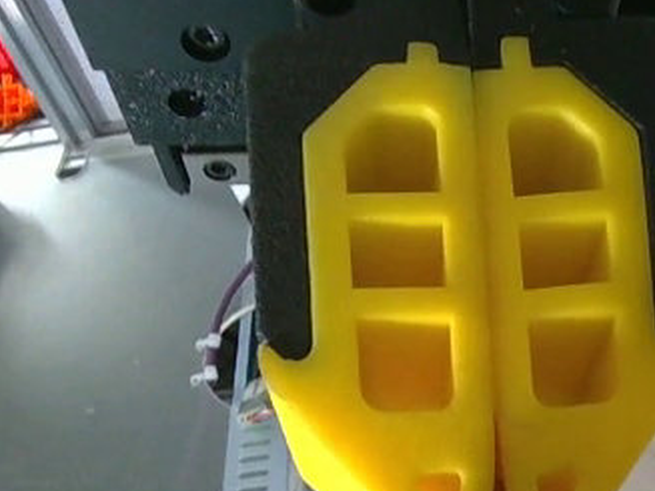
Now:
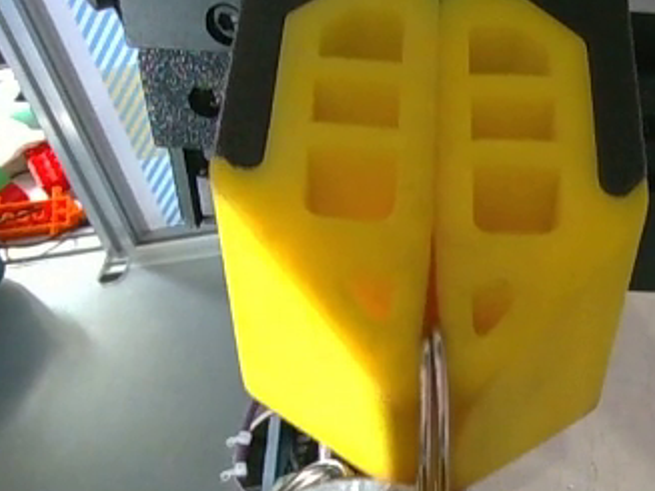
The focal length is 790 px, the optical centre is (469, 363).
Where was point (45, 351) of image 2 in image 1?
[2, 252]
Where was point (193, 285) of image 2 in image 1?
[154, 181]
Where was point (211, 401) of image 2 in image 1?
[178, 303]
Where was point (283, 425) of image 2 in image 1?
[254, 327]
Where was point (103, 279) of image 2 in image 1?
[61, 175]
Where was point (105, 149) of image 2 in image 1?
[53, 30]
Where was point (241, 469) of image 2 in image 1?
[211, 373]
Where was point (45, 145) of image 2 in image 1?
out of view
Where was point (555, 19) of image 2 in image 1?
moved
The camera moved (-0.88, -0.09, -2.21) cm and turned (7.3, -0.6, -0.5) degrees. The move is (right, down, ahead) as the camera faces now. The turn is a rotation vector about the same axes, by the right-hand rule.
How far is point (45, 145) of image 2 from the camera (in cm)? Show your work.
Match in image 1: out of view, so can't triangulate
Depth by eye ~ 86.6 cm
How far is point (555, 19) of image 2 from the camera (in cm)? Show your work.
Match in image 1: it moved, so can't triangulate
Depth by eye ~ 10.3 cm
